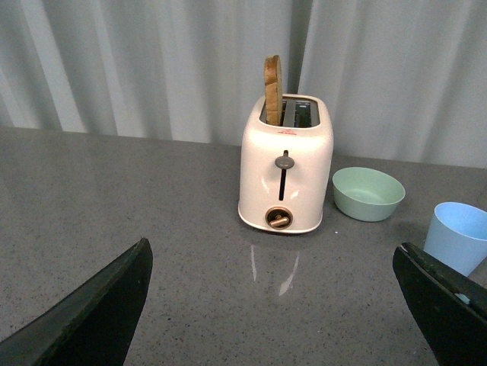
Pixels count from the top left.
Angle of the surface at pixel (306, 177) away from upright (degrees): 4
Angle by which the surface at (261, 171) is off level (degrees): 88
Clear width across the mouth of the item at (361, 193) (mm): 121
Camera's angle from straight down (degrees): 59
